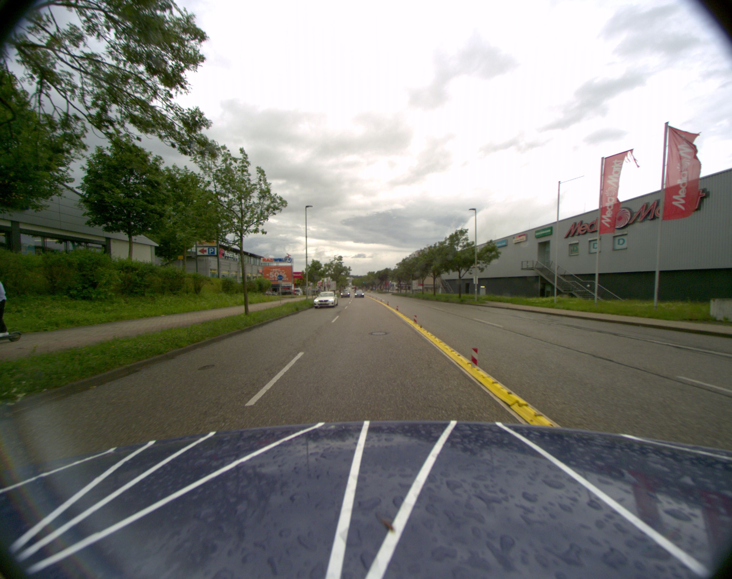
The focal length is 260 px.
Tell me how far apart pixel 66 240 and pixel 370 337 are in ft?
92.6

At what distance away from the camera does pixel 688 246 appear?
806 inches

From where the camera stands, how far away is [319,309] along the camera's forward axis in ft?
71.0

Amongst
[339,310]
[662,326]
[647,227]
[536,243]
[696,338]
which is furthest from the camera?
[536,243]

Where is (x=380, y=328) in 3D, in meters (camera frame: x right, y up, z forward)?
(0.54, -1.49, 10.63)

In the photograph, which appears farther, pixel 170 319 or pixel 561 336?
pixel 170 319

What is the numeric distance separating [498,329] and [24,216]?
3158 cm

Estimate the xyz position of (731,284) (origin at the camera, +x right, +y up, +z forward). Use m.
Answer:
(25.94, 0.57, 18.32)

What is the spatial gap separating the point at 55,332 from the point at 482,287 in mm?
56999

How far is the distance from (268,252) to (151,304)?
30615 mm

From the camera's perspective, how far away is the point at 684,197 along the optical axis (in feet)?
42.2

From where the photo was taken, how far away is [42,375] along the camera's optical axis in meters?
4.44

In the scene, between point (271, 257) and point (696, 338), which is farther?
point (271, 257)

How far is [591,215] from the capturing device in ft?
94.1

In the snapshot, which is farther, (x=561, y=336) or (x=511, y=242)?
(x=511, y=242)

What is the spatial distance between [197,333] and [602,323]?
17890 mm

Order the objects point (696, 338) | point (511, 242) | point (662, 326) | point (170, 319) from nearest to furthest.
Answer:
point (696, 338) < point (662, 326) < point (170, 319) < point (511, 242)

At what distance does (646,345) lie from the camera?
26.1 ft

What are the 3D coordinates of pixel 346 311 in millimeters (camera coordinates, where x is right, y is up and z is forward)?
(-1598, -1429, 19583)

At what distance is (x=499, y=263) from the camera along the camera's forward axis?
47126 millimetres

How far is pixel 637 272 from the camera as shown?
80.2ft

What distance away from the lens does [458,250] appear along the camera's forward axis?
1253 inches

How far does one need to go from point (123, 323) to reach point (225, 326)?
5.95 m
